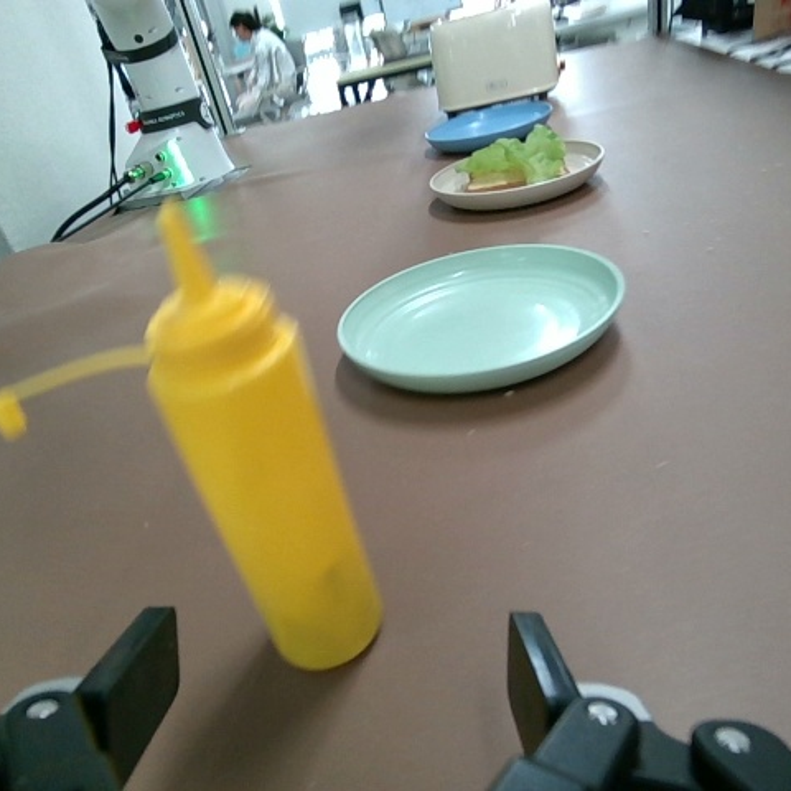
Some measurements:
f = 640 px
### In camera terms, does the TCP go up or down to point at the yellow squeeze bottle at <229, 386>?
Up.

### In camera terms, does the TCP go up or down to point at the mint-green plate at <490, 317>?
Up.

### Which side would I find the mint-green plate at <490, 317> on relative to my fingers, left or right?
Right.

### Looking at this frame, should the TCP go left to align with the yellow squeeze bottle at <229, 386>? Answer yes or no.
Yes.

### How much further along its pointing direction must the tool tip go to reach the level of the mint-green plate at <490, 317> in cm? Roughly is fine.
31 cm.

